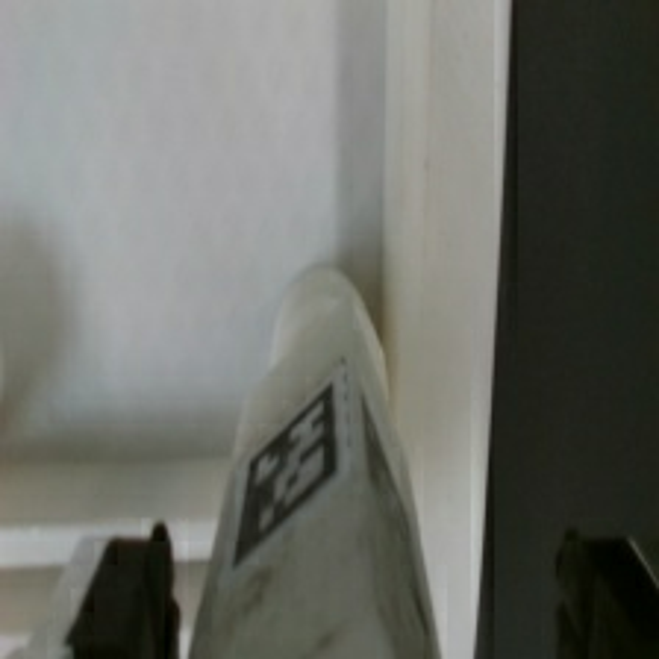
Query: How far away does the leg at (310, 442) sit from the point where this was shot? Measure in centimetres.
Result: 8.5
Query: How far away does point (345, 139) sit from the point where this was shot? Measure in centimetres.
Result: 14.0
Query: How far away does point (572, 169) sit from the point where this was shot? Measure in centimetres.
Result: 14.9
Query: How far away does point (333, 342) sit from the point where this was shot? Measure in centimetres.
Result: 10.4
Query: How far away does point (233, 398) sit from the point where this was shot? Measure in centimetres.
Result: 14.7
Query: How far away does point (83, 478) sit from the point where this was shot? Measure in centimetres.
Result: 13.9
